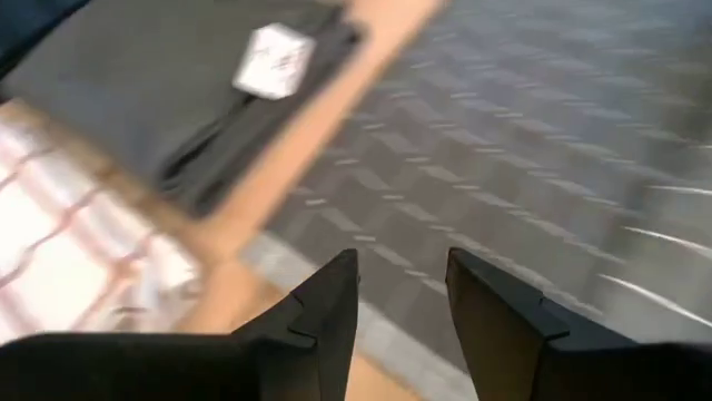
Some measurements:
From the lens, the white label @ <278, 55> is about 25.2 centimetres away.
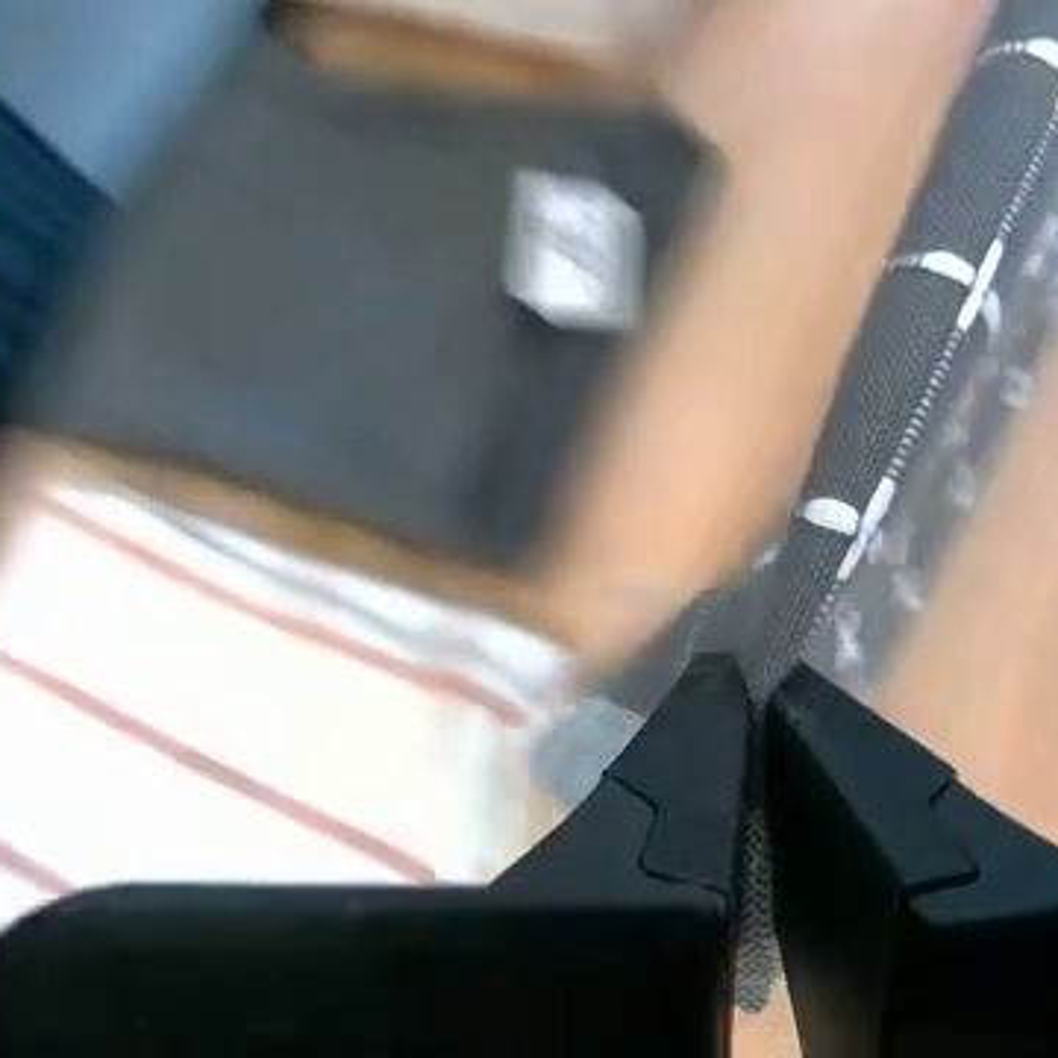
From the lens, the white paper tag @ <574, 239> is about 36.8 centimetres away.
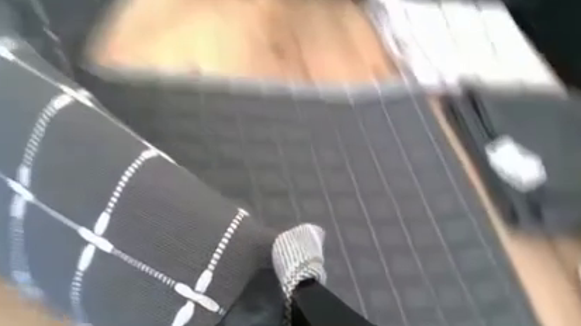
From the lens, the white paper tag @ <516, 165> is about 48.2 centimetres away.
